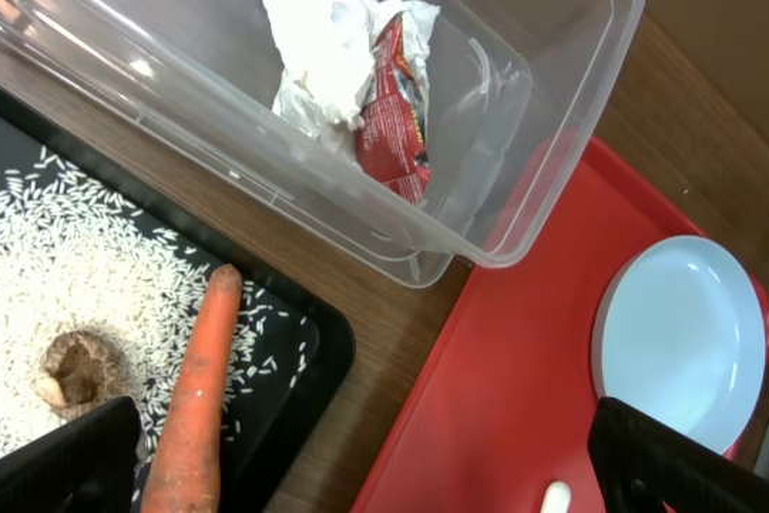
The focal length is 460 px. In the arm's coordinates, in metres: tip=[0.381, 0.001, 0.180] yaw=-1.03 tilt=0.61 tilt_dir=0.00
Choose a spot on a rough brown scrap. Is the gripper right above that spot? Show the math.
Rough brown scrap: pixel (76, 372)
Going straight down, the gripper lands at: (259, 332)
Gap right in the image ≈ -0.088 m
Gap up in the image ≈ -0.015 m
Image right, in the arm's axes = (cos(yaw), sin(yaw)) = (cos(-1.03), sin(-1.03)) = (0.515, -0.857)
Image up, in the arm's axes = (-sin(yaw), cos(yaw)) = (0.857, 0.515)
Move = gap right · image right + gap up · image up = -0.088 · (0.515, -0.857) + (-0.015) · (0.857, 0.515) = (-0.058, 0.068) m
Target = tip + move = (0.381, 0.001) + (-0.058, 0.068) = (0.323, 0.069) m
Length of the move = √((-0.058)² + 0.068²) = 0.089 m
Lined up (within 0.02 m)? 0.089 ≥ 0.02, so no
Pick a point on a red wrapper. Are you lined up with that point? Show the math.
Red wrapper: pixel (395, 131)
Going straight down, the gripper lands at: (259, 332)
Gap right in the image ≈ 0.062 m
Gap up in the image ≈ 0.109 m
Image right, in the arm's axes = (cos(yaw), sin(yaw)) = (cos(-1.03), sin(-1.03)) = (0.515, -0.857)
Image up, in the arm's axes = (-sin(yaw), cos(yaw)) = (0.857, 0.515)
Move = gap right · image right + gap up · image up = 0.062 · (0.515, -0.857) + 0.109 · (0.857, 0.515) = (0.125, 0.003) m
Target = tip + move = (0.381, 0.001) + (0.125, 0.003) = (0.506, 0.004) m
Length of the move = √(0.125² + 0.003²) = 0.125 m
Lined up (within 0.02 m)? 0.125 ≥ 0.02, so no
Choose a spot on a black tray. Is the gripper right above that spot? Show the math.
Black tray: pixel (298, 342)
Going straight down, the gripper lands at: (259, 332)
Gap right in the image ≈ 0.024 m
Gap up in the image ≈ -0.007 m
Image right, in the arm's axes = (cos(yaw), sin(yaw)) = (cos(-1.03), sin(-1.03)) = (0.515, -0.857)
Image up, in the arm's axes = (-sin(yaw), cos(yaw)) = (0.857, 0.515)
Move = gap right · image right + gap up · image up = 0.024 · (0.515, -0.857) + (-0.007) · (0.857, 0.515) = (0.006, -0.024) m
Target = tip + move = (0.381, 0.001) + (0.006, -0.024) = (0.387, -0.023) m
Length of the move = √(0.006² + (-0.024)²) = 0.025 m
Lined up (within 0.02 m)? 0.025 ≥ 0.02, so no
